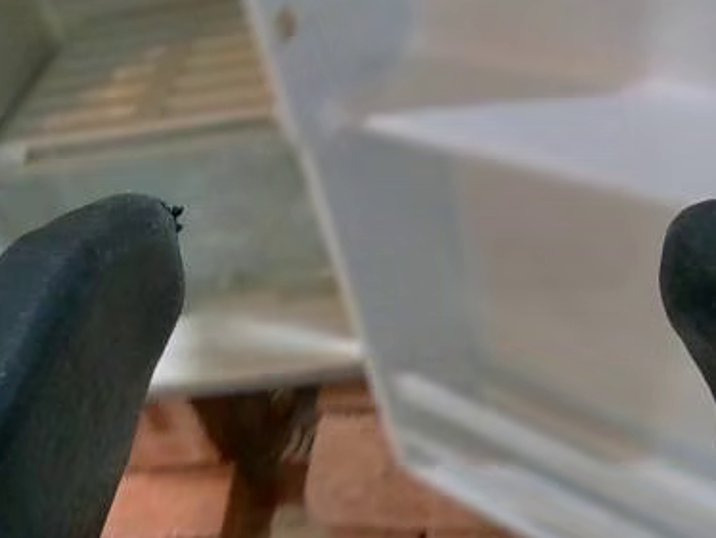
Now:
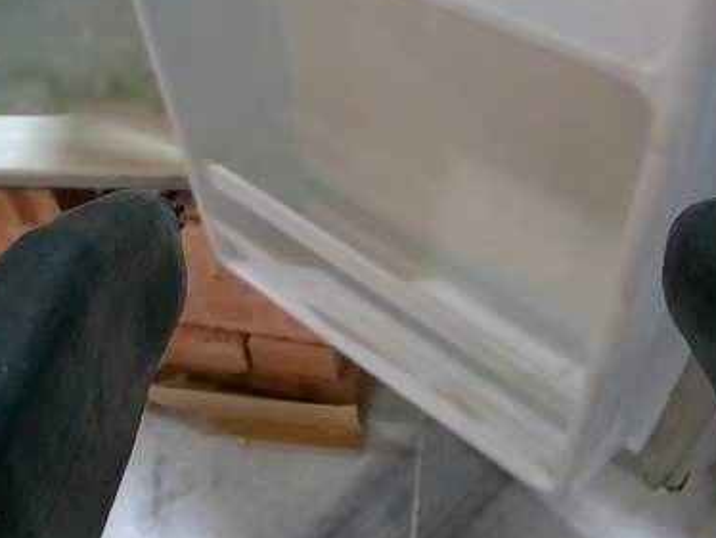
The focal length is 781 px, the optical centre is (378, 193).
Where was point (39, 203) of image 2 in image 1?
[175, 412]
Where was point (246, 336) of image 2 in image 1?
[421, 535]
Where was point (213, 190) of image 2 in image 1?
[402, 400]
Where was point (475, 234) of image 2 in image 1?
[713, 421]
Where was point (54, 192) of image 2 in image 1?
[190, 401]
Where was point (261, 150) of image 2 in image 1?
[443, 349]
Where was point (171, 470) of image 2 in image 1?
out of view
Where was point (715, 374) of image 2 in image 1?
on the gripper
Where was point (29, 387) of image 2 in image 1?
on the gripper
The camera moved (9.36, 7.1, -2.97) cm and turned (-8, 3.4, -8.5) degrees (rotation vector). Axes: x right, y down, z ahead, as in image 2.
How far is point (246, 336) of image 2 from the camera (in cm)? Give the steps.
Same point in image 1: (421, 535)
Lens distortion: small
With the camera's turn undone = (421, 535) rotated by (8, -3.4, 8.5) degrees = (333, 411)
Parallax in x = 333 - 246 = 87 px
Pixels from centre = 333 - 378 = -45 px
Depth = (focal length * move right - pixels from centre * move ahead) / parallax = (781 * 9.36 - (-45) * (-2.97)) / 87 = (7310.16 - 133.65) / 87 = 7176.51 / 87 = 82.5 cm
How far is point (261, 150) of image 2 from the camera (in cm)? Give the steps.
Same point in image 1: (443, 349)
Lens distortion: small
With the camera's turn undone = (443, 349) rotated by (8, -3.4, 8.5) degrees = (381, 242)
Parallax in x = 381 - 261 = 120 px
Pixels from centre = 381 - 378 = 3 px
Depth = (focal length * move right - pixels from centre * move ahead) / parallax = (781 * 9.36 - 3 * (-2.97)) / 120 = (7310.16 - (-8.91)) / 120 = 7319.07 / 120 = 61.0 cm
